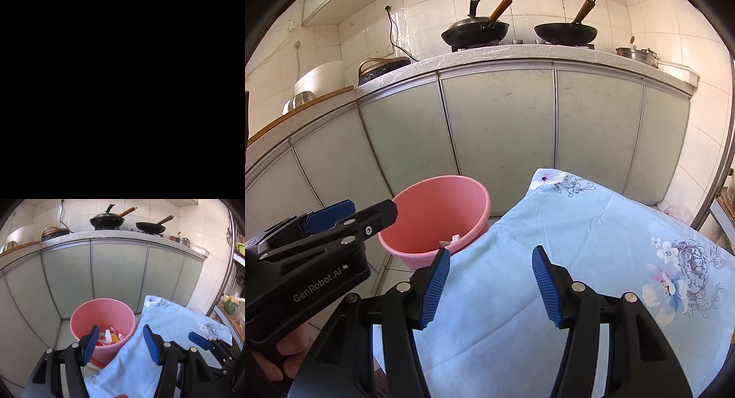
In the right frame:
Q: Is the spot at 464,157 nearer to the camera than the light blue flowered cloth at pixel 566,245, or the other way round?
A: light blue flowered cloth at pixel 566,245
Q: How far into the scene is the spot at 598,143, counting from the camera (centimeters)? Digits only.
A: 65.6
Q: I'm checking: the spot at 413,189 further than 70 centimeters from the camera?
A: No.
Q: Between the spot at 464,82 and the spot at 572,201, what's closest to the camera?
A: spot at 572,201
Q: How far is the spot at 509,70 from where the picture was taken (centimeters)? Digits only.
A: 51.3
